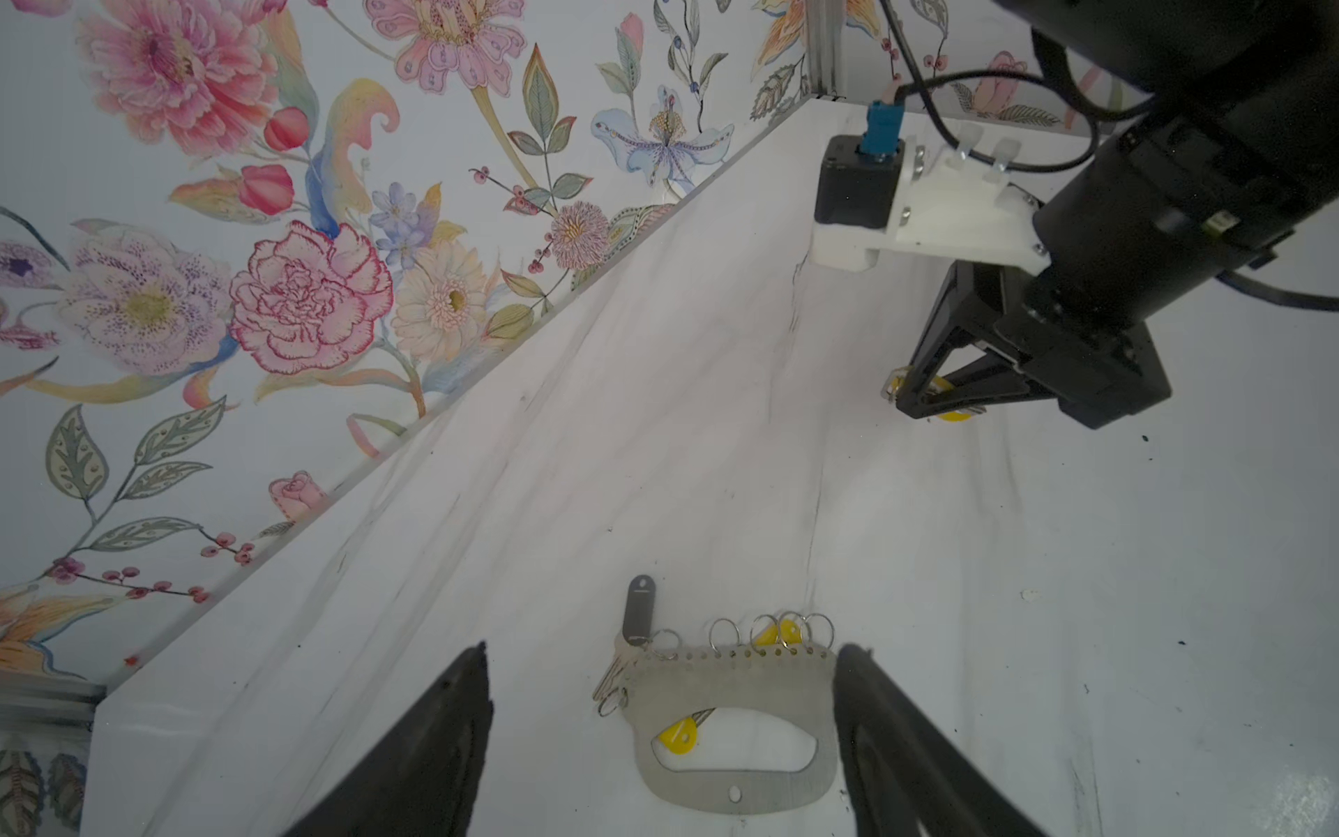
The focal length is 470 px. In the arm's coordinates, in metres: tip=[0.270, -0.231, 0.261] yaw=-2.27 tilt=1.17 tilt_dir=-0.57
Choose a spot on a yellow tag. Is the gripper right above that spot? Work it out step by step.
Yellow tag: at (681, 736)
Where the gripper would land: (782, 767)
Offset right in the image ~ -0.062 m
Offset up in the image ~ 0.017 m
Image right, in the arm's axes = (cos(yaw), sin(yaw)) = (cos(-2.27), sin(-2.27)) = (-0.644, -0.765)
Image up, in the arm's axes = (-sin(yaw), cos(yaw)) = (0.765, -0.644)
Move = offset right * image right + offset up * image up = -0.062 * (-0.644, -0.765) + 0.017 * (0.765, -0.644) = (0.053, 0.036) m
Goal = tip + move = (0.270, -0.231) + (0.053, 0.036) = (0.323, -0.195) m
Distance to move = sqrt(0.053**2 + 0.036**2) = 0.064 m
Lined up (within 0.02 m)? 0.064 >= 0.02, so no
